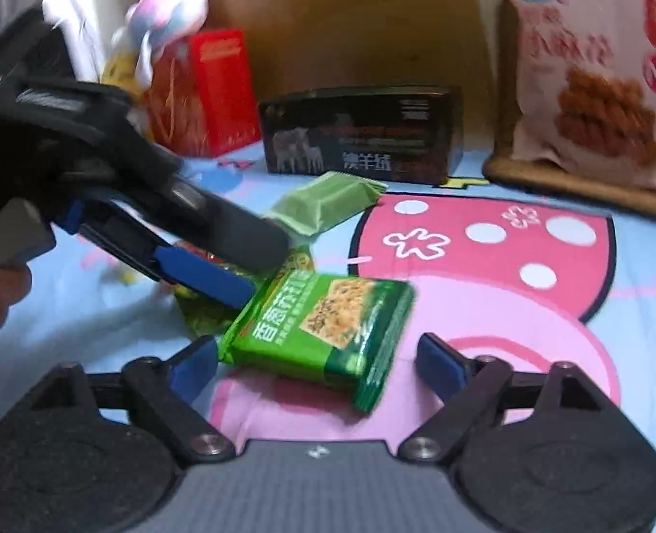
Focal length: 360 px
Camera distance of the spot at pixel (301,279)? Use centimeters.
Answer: approx. 17.0 cm
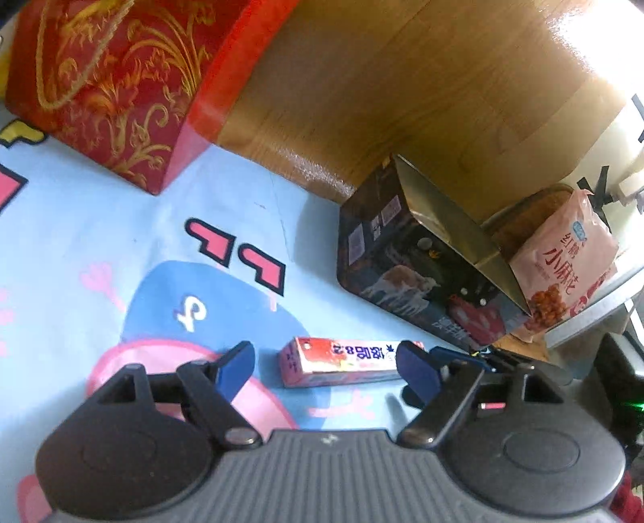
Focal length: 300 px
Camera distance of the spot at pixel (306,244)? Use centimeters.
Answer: approx. 23.9 cm
